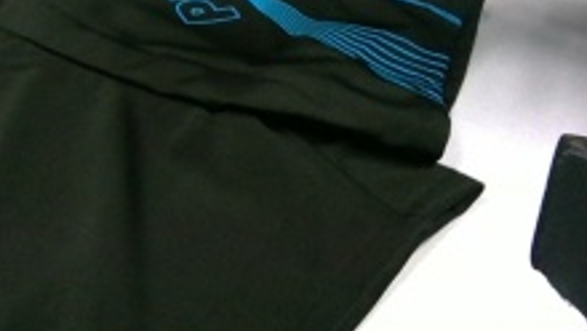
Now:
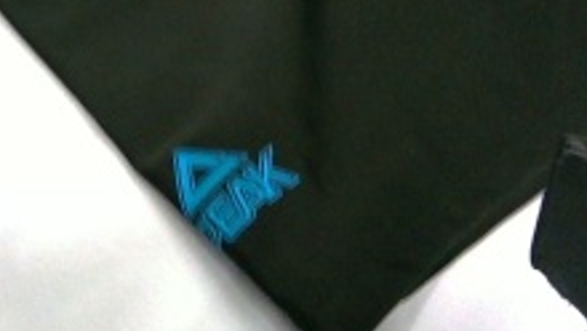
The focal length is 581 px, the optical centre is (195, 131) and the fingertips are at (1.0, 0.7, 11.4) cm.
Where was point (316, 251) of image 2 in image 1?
out of view
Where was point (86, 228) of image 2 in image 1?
out of view
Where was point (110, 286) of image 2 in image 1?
out of view
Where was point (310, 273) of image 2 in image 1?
out of view
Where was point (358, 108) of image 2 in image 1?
[177, 321]
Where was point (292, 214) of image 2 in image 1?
out of view
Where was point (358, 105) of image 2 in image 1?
[177, 319]
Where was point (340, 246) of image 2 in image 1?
out of view
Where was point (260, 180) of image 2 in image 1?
out of view
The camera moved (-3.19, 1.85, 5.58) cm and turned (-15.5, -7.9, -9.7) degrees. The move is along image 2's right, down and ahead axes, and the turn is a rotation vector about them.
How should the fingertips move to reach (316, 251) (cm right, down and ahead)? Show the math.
Same point in image 1: out of view, so can't triangulate
Estimated depth ≈ 14.3 cm
Right of the camera = (x − centre x) × depth ÷ focal length = (316 − 195) × 14.3 ÷ 581 = 3.0 cm
Down from the camera = (y − centre y) × depth ÷ focal length = (251 − 131) × 14.3 ÷ 581 = 3.0 cm
From the fingertips = (right, down, depth) − fingertips = (3.0, 3.0, 14.3) − (1.0, 0.7, 11.4) = (2.0, 2.3, 2.9) cm
Is that point where the fingertips would close? no
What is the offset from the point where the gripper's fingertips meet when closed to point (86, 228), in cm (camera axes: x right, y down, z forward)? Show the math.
Same point in image 1: out of view, so can't triangulate
Estimated depth ≈ 15.7 cm
Right of the camera = (x − centre x) × depth ÷ focal length = (86 − 195) × 15.7 ÷ 581 = -2.9 cm
Down from the camera = (y − centre y) × depth ÷ focal length = (228 − 131) × 15.7 ÷ 581 = 2.6 cm
From the fingertips = (right, down, depth) − fingertips = (-2.9, 2.6, 15.7) − (1.0, 0.7, 11.4) = (-3.9, 1.9, 4.3) cm
Is that point where the fingertips would close? no
